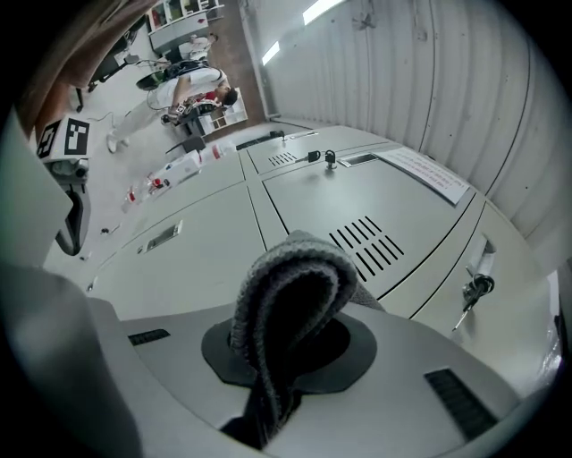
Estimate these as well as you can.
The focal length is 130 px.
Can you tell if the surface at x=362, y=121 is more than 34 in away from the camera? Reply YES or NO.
YES
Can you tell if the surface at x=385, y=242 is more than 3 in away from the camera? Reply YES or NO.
YES
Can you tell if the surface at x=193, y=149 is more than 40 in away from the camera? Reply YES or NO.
YES
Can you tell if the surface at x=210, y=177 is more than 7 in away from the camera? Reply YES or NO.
YES
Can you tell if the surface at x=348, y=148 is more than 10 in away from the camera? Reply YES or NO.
YES
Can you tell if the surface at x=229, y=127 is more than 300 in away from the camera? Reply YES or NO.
NO
